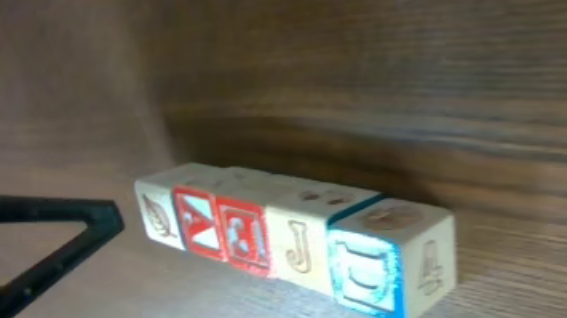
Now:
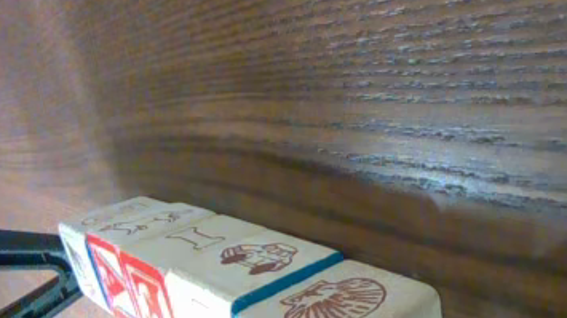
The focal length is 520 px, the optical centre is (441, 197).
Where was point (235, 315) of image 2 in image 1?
[330, 225]
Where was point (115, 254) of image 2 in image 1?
[208, 200]
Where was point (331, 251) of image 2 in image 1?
[376, 192]
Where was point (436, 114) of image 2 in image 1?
[463, 102]
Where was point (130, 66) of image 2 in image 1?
[200, 64]
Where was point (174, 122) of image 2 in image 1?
[241, 107]
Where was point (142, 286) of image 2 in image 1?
[235, 220]
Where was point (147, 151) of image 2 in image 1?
[206, 130]
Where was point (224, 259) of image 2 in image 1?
[304, 198]
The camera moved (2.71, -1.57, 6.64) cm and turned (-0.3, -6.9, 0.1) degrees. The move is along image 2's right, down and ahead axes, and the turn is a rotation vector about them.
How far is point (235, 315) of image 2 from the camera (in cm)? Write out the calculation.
Match in image 1: (330, 225)
Lens distortion: small
With the camera's turn undone = (330, 225) rotated by (0.3, 6.9, -0.1) degrees = (394, 222)
Shift in x = 394 − 235 = 159 px
Pixels from centre = 394 − 441 = -47 px
Depth = (focal length × move right − pixels from centre × move ahead) ÷ shift = (520 × 2.71 − (-47) × 6.64) ÷ 159 = (1409.2 − (-312.08)) ÷ 159 = 1721.28 ÷ 159 = 10.8 cm
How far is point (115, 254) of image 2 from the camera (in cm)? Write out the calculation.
Match in image 1: (208, 200)
Lens distortion: small
With the camera's turn undone = (208, 200) rotated by (0.3, 6.9, -0.1) degrees = (280, 198)
Shift in x = 280 − 115 = 165 px
Pixels from centre = 280 − 441 = -161 px
Depth = (focal length × move right − pixels from centre × move ahead) ÷ shift = (520 × 2.71 − (-161) × 6.64) ÷ 165 = (1409.2 − (-1069.04)) ÷ 165 = 2478.24 ÷ 165 = 15.0 cm
